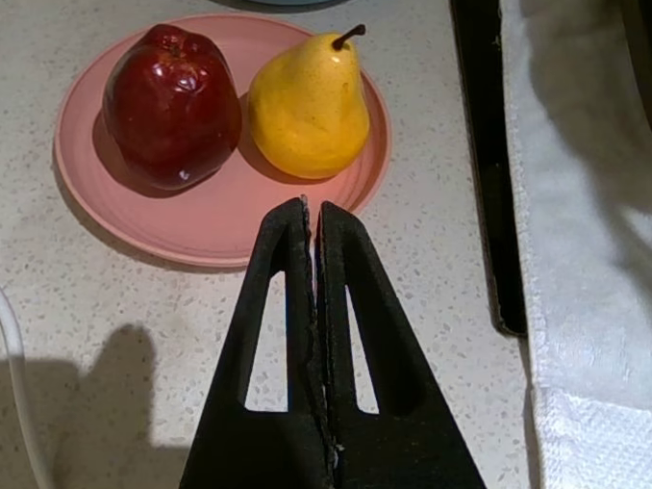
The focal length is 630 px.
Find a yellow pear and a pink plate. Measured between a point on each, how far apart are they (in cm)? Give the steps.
Yellow pear: pixel (304, 105), depth ~ 33.4 cm
Pink plate: pixel (192, 227), depth ~ 36.1 cm
Difference across the image ~ 8.9 cm
Depth difference = 36.1 - 33.4 = 2.7 cm
Distance = sqrt(difference across the image**2 + depth difference**2) = sqrt(8.9**2 + 2.7**2) = 9.3 cm
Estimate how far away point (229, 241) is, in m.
0.358
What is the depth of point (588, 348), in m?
0.328
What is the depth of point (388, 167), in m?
0.399
